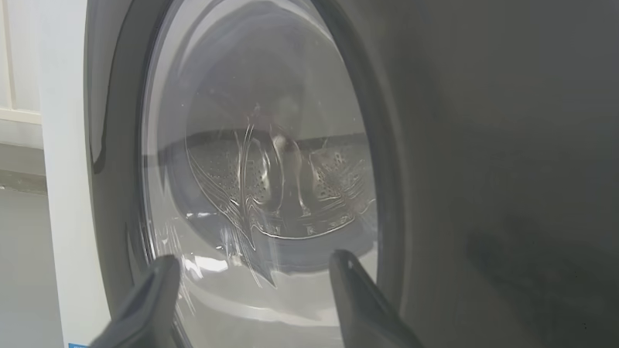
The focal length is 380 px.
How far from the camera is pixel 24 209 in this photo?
3.166 feet

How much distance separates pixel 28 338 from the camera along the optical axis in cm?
60.5

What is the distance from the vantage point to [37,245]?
0.841m

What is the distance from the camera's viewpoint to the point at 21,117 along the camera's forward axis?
1.087m

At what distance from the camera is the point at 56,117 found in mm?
376

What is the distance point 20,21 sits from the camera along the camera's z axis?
98.8cm

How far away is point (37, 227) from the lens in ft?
2.963

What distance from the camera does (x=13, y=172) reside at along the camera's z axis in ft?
3.455

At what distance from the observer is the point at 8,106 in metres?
1.070
